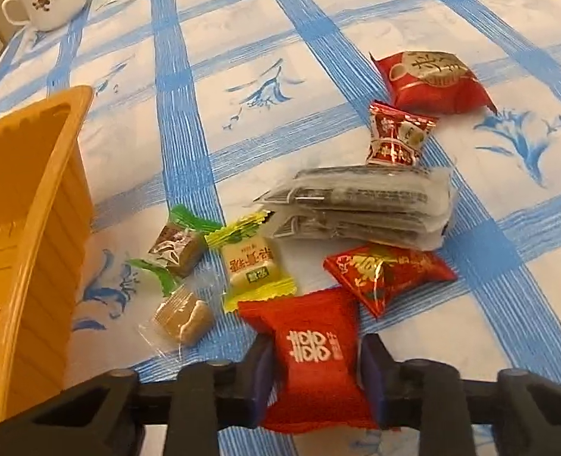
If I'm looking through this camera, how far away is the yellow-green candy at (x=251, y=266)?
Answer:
From where the picture was taken, the yellow-green candy at (x=251, y=266) is about 19cm away.
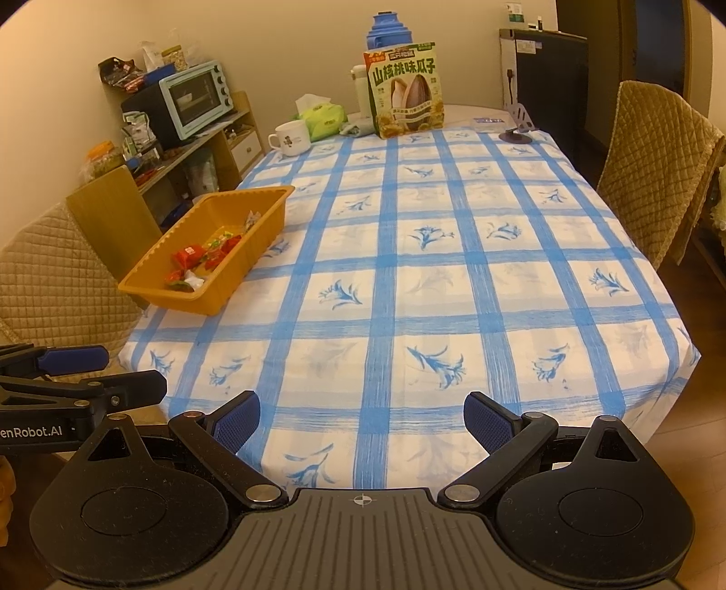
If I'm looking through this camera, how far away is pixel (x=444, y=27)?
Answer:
From where the picture was taken, pixel (x=444, y=27) is about 103cm away.
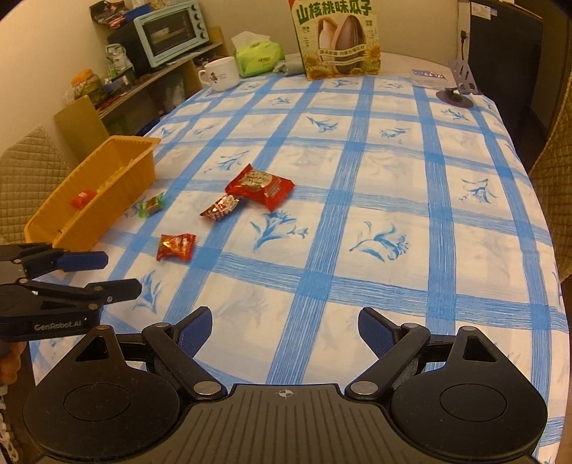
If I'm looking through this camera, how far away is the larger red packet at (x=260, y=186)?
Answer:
From where the picture was taken, the larger red packet at (x=260, y=186) is about 29cm away.
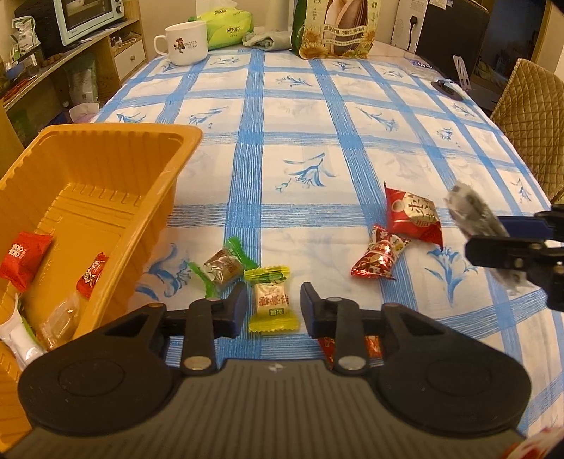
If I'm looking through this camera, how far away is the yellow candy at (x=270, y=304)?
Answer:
From where the picture was taken, the yellow candy at (x=270, y=304) is about 16cm away.
